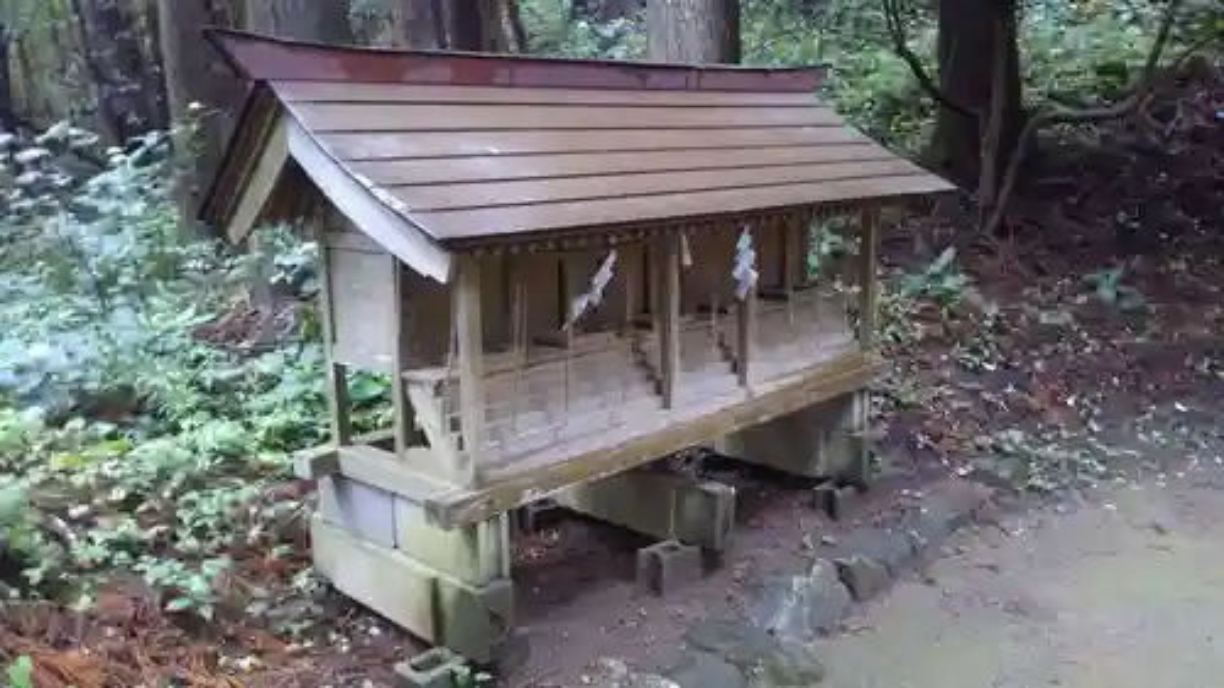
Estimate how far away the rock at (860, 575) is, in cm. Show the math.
Opposite edges: (844, 557), (873, 597)
Real size ≈ 29.2 cm
Size in pixels = sqrt((873 - 844)^2 + (597 - 557)^2) = 49 px
Focal length ≈ 1060 px
Depth = focal length * real size / size in pixels = 1060 * 29.2 / 49 = 631.7 cm
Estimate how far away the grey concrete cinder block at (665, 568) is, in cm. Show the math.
Opposite edges: (635, 569), (703, 569)
Real size ≈ 37.3 cm
Size in pixels = 703 - 635 = 68 px
Depth = focal length * real size / size in pixels = 1060 * 37.3 / 68 = 581.4 cm
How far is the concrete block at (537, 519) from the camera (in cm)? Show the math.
Opposite edges: (516, 523), (559, 509)
Real size ≈ 28.4 cm
Size in pixels = sqrt((559 - 516)^2 + (523 - 509)^2) = 45 px
Depth = focal length * real size / size in pixels = 1060 * 28.4 / 45 = 669.0 cm
